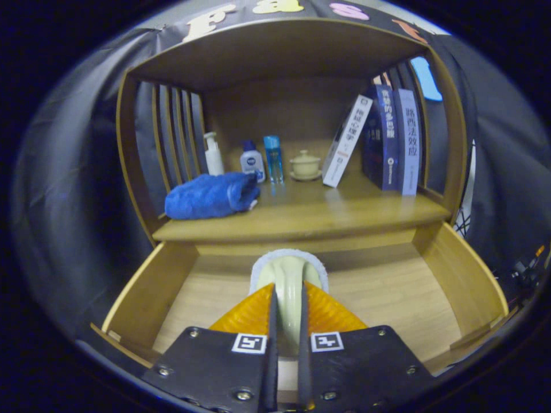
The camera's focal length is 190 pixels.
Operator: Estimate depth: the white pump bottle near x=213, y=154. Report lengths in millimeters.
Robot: I'd say 464 mm.
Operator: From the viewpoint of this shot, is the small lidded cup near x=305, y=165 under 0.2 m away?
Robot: no
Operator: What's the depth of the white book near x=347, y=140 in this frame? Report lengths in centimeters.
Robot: I'd say 35.1 cm.
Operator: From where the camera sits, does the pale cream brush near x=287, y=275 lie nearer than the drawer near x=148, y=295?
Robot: yes
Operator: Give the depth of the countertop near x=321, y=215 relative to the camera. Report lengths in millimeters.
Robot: It's about 287 mm away.
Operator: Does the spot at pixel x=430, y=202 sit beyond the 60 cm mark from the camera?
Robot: no
